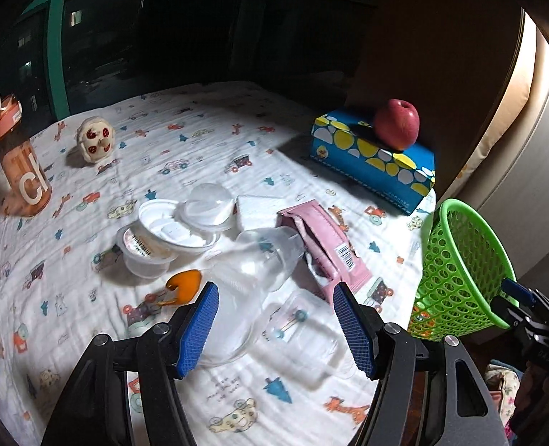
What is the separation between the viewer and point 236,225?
0.27 metres

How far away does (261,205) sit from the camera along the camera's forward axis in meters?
0.27

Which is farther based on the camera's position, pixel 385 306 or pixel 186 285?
pixel 385 306

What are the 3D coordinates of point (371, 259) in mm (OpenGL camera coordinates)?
(127, -46, -265)

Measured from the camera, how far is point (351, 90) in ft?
1.36

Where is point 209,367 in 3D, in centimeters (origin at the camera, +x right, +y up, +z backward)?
(-5.8, -12.8, -16.1)

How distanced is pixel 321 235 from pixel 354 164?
17.5cm

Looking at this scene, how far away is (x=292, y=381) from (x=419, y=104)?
51.0 cm

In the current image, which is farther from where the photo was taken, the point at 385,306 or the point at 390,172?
the point at 390,172

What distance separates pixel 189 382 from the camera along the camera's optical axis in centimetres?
14.7

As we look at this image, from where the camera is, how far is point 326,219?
26.1cm

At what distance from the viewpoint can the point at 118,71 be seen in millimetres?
367

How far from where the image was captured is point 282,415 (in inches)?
5.40

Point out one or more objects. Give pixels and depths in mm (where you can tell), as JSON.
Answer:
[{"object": "clear bottle", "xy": [244, 276]}, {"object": "table cloth", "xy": [203, 129], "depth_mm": 417}]

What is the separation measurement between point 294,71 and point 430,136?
1.557ft

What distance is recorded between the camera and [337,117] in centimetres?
35.9

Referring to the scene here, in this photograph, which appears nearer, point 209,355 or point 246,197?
point 209,355

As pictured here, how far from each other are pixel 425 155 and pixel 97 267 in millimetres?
540
